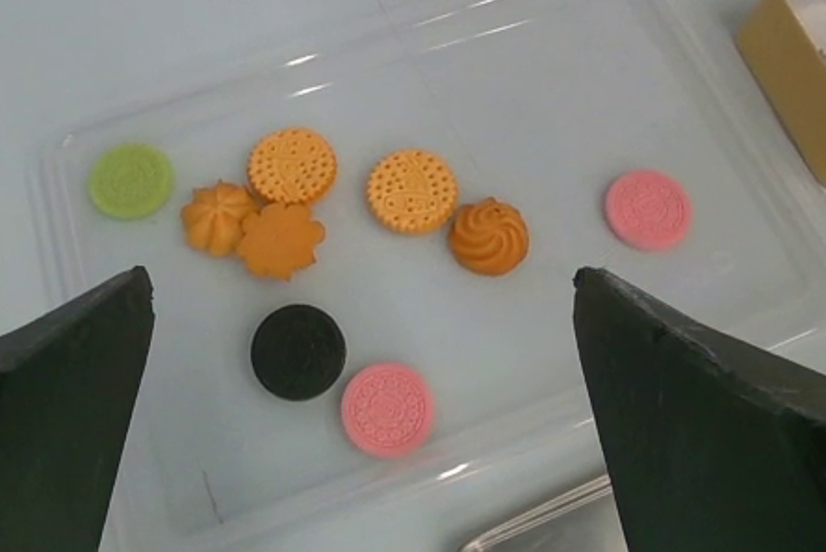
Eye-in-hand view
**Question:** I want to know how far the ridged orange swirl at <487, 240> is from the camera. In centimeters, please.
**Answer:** 37.0 centimeters.

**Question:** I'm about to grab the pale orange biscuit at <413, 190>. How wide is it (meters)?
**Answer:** 0.047 meters.

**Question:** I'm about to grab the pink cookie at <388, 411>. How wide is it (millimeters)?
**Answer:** 43 millimeters.

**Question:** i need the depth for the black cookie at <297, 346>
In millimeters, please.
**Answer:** 350 millimeters.

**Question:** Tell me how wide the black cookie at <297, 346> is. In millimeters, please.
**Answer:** 44 millimeters.

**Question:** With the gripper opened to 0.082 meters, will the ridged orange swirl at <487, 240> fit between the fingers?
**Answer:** Yes.

